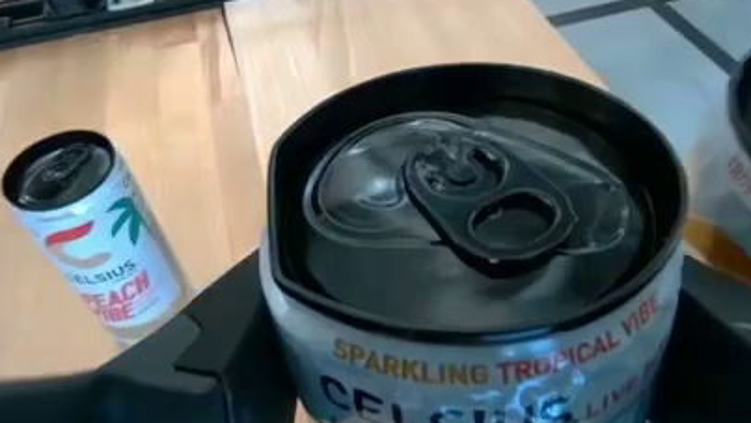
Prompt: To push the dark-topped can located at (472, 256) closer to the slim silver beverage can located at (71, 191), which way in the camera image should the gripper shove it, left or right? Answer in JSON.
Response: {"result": "left"}

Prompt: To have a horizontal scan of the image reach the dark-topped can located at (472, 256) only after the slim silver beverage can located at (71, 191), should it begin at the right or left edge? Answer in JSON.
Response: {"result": "left"}

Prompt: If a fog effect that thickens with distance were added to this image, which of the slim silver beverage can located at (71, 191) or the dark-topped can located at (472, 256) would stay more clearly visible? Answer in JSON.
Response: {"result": "the dark-topped can"}

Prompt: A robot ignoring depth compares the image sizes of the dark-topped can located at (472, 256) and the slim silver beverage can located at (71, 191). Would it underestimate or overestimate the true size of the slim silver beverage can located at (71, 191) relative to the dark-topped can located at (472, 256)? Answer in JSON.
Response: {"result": "underestimate"}

